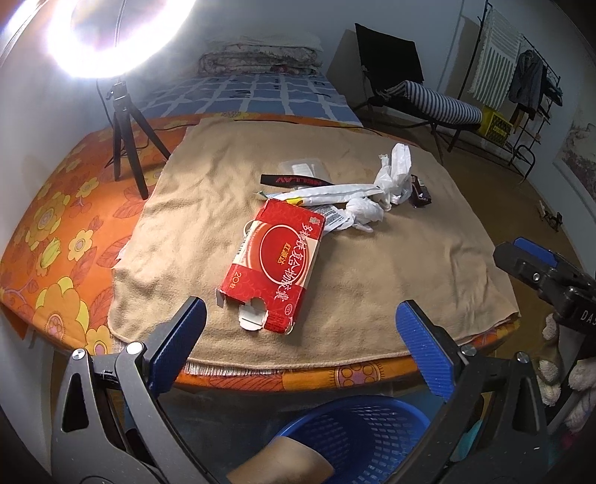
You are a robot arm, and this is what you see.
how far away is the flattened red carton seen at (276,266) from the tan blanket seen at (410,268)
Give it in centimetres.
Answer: 18.9 centimetres.
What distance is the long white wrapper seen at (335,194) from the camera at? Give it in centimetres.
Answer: 34.1 centimetres.
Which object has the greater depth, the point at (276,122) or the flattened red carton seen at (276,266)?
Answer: The point at (276,122).
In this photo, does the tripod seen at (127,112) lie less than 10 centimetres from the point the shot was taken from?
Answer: No.
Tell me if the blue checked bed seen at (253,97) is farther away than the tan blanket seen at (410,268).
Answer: Yes.
